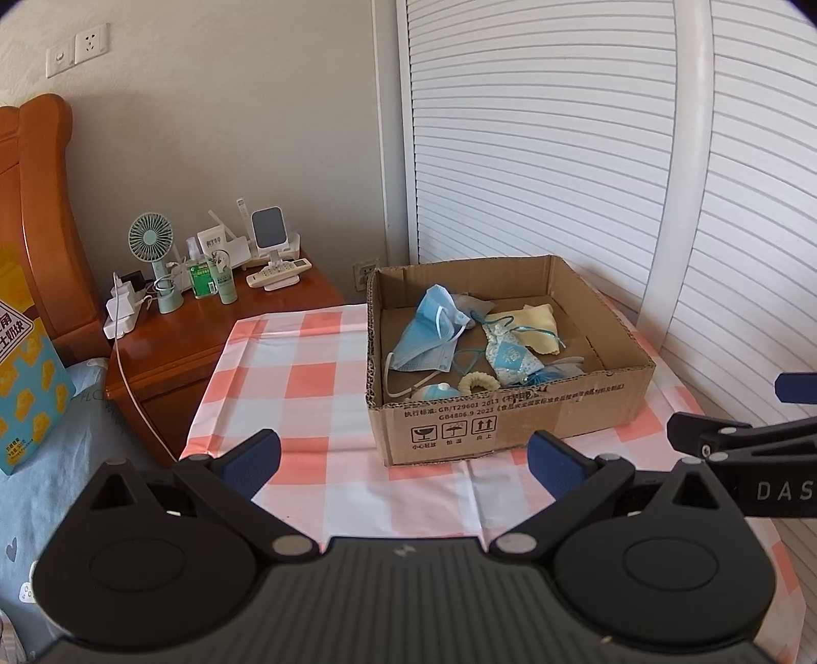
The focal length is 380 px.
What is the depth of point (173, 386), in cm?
57.4
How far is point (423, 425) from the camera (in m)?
0.29
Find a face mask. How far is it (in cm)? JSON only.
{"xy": [432, 335], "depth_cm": 42.4}
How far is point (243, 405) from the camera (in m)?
0.39
